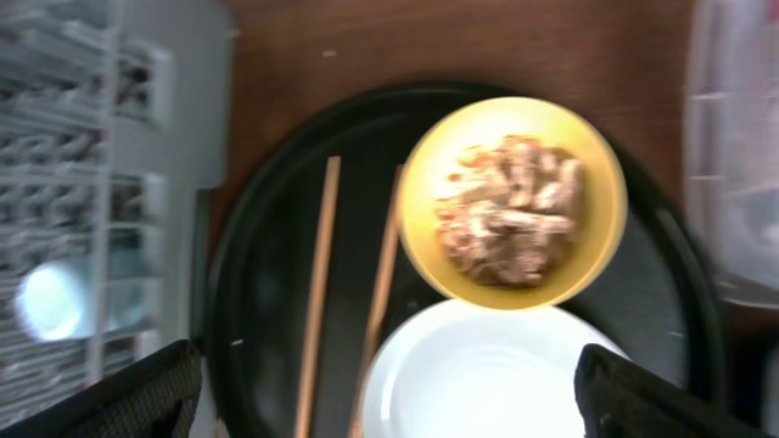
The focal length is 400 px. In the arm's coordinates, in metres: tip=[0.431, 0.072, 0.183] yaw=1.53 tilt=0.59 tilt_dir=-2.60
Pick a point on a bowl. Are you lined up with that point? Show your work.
Bowl: at (496, 117)
Spot straight below the gripper: (474, 290)
Error right in the image ~ 0.013 m
Error up in the image ~ 0.103 m
Image right, in the arm's axes = (cos(yaw), sin(yaw)) = (cos(1.53), sin(1.53)) = (0.041, 0.999)
Image up, in the arm's axes = (-sin(yaw), cos(yaw)) = (-0.999, 0.041)
Move = error right * image right + error up * image up = 0.013 * (0.041, 0.999) + 0.103 * (-0.999, 0.041) = (-0.102, 0.017) m
New position = tip + move = (0.431, 0.072) + (-0.102, 0.017) = (0.329, 0.089) m
Length of the move = sqrt((-0.102)**2 + 0.017**2) = 0.103 m
Lined up (within 0.02 m)? 0.103 >= 0.02, so no
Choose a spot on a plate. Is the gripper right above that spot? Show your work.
Plate: at (469, 378)
Spot straight below the gripper: (474, 290)
Error right in the image ~ -0.008 m
Error up in the image ~ -0.065 m
Image right, in the arm's axes = (cos(yaw), sin(yaw)) = (cos(1.53), sin(1.53)) = (0.041, 0.999)
Image up, in the arm's axes = (-sin(yaw), cos(yaw)) = (-0.999, 0.041)
Move = error right * image right + error up * image up = -0.008 * (0.041, 0.999) + (-0.065) * (-0.999, 0.041) = (0.065, -0.011) m
New position = tip + move = (0.431, 0.072) + (0.065, -0.011) = (0.496, 0.061) m
Length of the move = sqrt(0.065**2 + (-0.011)**2) = 0.066 m
Lined up (within 0.02 m)? 0.066 >= 0.02, so no
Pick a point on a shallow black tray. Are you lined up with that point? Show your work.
Shallow black tray: at (650, 304)
Spot straight below the gripper: (474, 290)
Error right in the image ~ 0.098 m
Error up in the image ~ -0.008 m
Image right, in the arm's axes = (cos(yaw), sin(yaw)) = (cos(1.53), sin(1.53)) = (0.041, 0.999)
Image up, in the arm's axes = (-sin(yaw), cos(yaw)) = (-0.999, 0.041)
Move = error right * image right + error up * image up = 0.098 * (0.041, 0.999) + (-0.008) * (-0.999, 0.041) = (0.012, 0.098) m
New position = tip + move = (0.431, 0.072) + (0.012, 0.098) = (0.443, 0.170) m
Length of the move = sqrt(0.012**2 + 0.098**2) = 0.099 m
Lined up (within 0.02 m)? 0.099 >= 0.02, so no
